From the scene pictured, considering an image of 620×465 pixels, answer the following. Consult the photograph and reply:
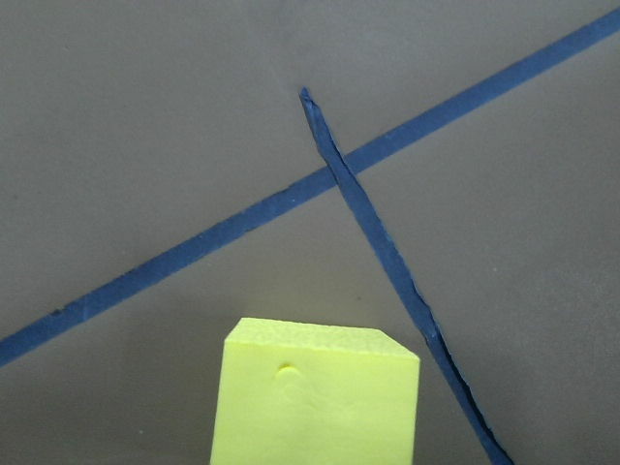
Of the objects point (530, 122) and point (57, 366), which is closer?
point (57, 366)

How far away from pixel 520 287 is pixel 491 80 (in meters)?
0.096

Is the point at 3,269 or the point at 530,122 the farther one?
the point at 530,122

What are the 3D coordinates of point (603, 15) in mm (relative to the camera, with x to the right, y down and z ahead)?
(141, -106, 215)

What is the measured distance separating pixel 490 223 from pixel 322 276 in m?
0.081

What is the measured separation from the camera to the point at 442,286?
20.2cm

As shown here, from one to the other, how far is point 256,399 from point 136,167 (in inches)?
4.53

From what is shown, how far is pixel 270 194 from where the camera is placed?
199 millimetres

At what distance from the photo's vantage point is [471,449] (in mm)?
199

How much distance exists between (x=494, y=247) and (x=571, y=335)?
0.175 ft

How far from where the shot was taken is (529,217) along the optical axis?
0.678ft

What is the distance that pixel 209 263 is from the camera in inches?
7.70

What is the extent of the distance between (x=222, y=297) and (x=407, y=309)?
0.268 feet

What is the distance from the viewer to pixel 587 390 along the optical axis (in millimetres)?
204

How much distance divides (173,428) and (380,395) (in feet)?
0.328

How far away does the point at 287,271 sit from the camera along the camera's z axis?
19.8 cm

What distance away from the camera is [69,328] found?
0.190 meters

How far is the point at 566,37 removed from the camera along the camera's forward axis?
212mm

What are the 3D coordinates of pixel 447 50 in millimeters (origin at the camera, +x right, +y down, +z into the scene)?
(63, -85, 209)

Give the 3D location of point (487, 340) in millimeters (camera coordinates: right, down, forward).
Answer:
(79, 47, 202)
